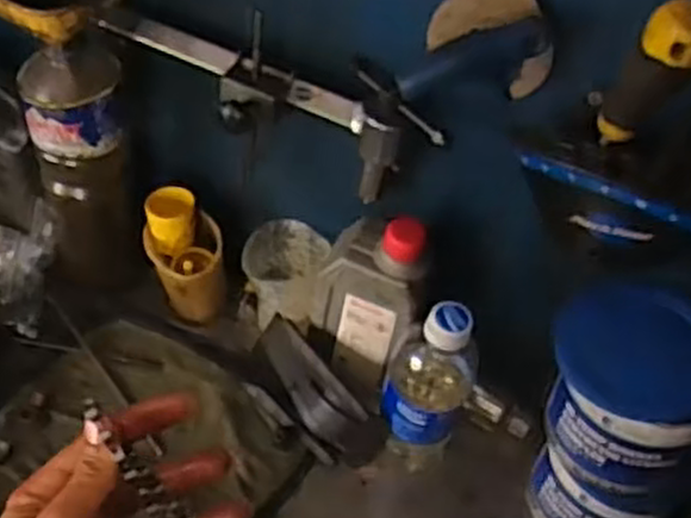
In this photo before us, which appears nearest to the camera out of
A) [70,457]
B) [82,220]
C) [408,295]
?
[70,457]

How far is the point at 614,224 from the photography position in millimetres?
551

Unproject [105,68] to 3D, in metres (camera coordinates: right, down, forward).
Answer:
(-0.177, -0.141, 0.645)

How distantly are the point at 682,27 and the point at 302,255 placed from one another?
42.5cm

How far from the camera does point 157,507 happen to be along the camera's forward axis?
1.487 feet

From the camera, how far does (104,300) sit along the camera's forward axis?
0.769 metres

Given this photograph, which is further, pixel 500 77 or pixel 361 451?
pixel 361 451

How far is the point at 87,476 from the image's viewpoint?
1.396 ft

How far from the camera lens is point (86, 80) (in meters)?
0.639

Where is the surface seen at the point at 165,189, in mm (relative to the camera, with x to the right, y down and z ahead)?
(-150, -57, 727)

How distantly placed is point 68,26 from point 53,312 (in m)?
0.295

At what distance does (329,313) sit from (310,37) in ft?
0.696

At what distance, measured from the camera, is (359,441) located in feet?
2.298

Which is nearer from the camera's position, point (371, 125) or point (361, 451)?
point (371, 125)

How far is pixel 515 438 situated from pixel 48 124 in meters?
0.442

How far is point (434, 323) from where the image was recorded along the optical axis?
2.031 ft

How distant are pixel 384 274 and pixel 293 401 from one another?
148mm

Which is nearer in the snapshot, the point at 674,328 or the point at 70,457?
the point at 70,457

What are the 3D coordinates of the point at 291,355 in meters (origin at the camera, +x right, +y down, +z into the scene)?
(-0.045, 0.080, 0.733)

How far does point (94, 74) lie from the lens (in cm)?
64.1

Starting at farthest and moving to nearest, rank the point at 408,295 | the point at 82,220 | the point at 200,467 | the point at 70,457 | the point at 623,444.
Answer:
1. the point at 82,220
2. the point at 408,295
3. the point at 623,444
4. the point at 200,467
5. the point at 70,457

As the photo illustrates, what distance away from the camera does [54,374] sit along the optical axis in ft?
2.412

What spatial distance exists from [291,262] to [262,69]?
0.210 m
